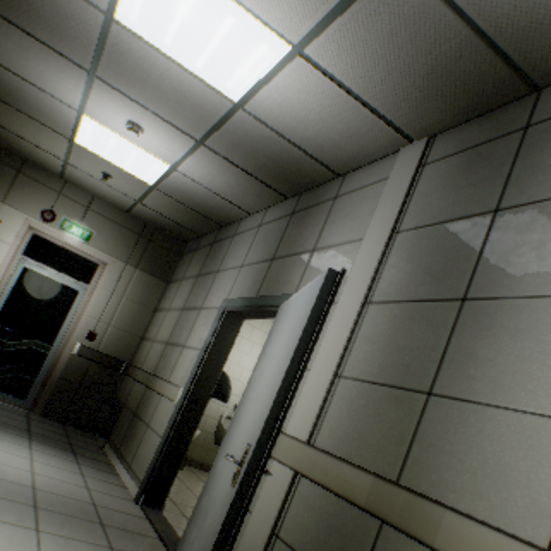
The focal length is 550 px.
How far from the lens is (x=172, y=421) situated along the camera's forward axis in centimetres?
541

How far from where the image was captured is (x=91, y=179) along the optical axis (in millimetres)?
7923

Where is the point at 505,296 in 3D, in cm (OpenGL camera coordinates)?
(102, -10, -234)

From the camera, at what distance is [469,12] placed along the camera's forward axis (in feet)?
8.62

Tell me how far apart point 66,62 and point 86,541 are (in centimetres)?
379

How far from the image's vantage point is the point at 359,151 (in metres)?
4.18

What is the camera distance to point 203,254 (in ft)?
25.4

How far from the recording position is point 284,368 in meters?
2.76

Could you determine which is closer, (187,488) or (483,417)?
(483,417)

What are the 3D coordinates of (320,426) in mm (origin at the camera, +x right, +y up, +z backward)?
(268, -896, -3127)

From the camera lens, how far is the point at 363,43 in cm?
313

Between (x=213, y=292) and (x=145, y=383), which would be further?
(x=145, y=383)

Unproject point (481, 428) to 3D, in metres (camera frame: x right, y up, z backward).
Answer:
(0.83, -0.62, -2.09)

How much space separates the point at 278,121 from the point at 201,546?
3.00 m

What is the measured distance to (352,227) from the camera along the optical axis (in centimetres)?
403

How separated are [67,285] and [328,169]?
5.44 metres

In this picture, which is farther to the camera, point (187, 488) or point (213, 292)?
point (187, 488)

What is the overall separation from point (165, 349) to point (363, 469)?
495 cm

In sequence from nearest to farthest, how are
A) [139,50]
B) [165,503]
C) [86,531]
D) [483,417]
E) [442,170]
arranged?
[483,417], [442,170], [86,531], [139,50], [165,503]

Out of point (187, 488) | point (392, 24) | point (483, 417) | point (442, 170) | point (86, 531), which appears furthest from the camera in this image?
point (187, 488)

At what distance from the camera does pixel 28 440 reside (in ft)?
20.4

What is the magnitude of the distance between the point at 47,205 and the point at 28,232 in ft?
1.59

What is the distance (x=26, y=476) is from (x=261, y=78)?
12.3 feet
